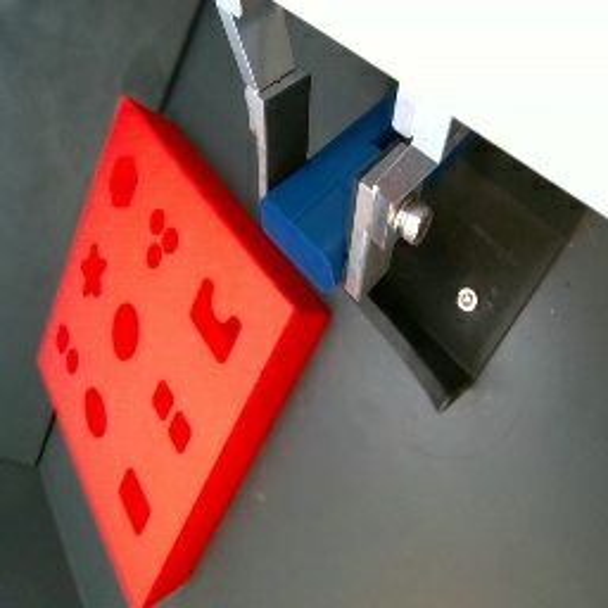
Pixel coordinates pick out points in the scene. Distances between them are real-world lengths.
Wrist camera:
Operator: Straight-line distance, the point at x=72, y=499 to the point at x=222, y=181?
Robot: 33.8 centimetres.
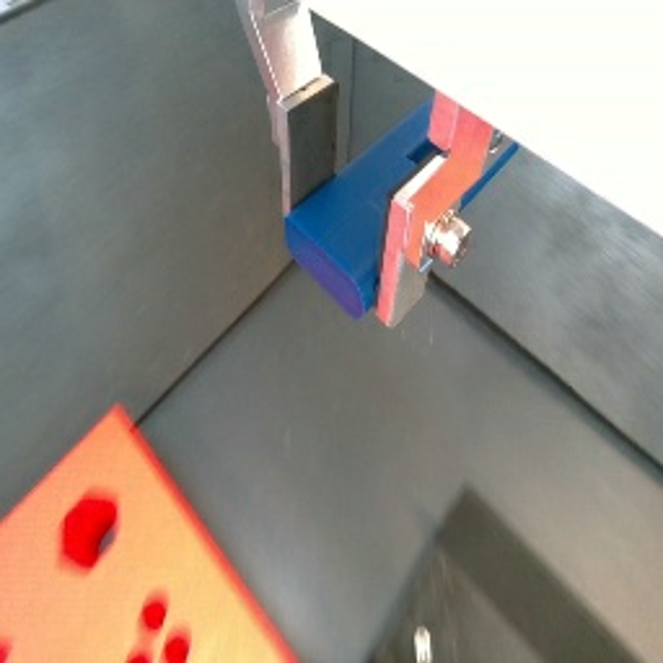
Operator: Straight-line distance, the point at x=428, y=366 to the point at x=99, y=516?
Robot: 25.7 centimetres.
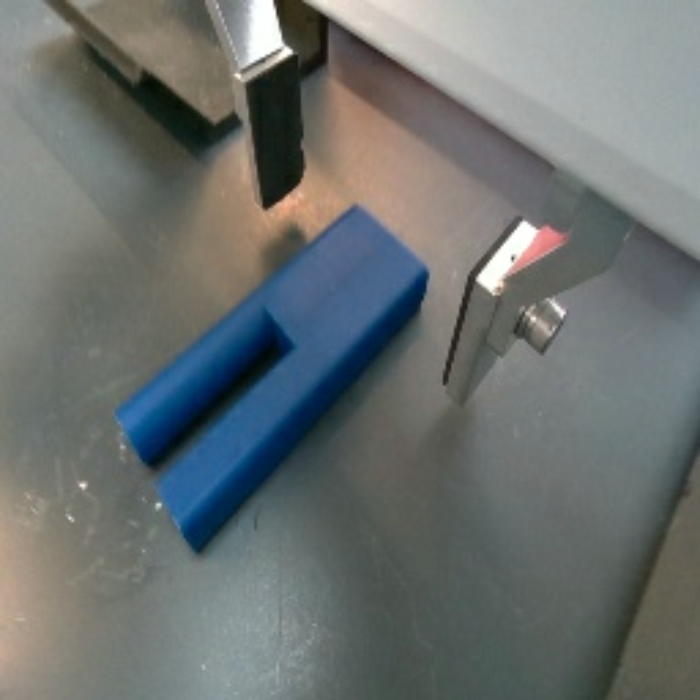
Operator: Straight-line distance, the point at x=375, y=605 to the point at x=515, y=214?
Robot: 13.4 centimetres.
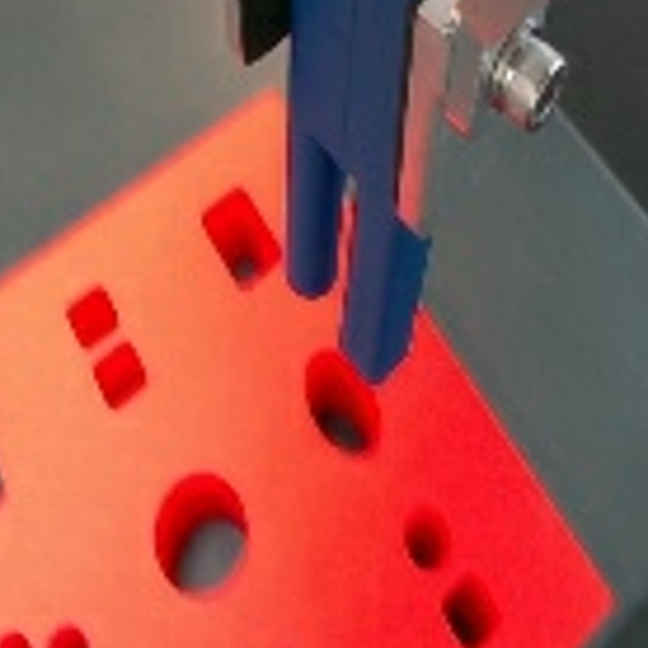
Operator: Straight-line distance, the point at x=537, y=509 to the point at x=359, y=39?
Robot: 20.1 centimetres.
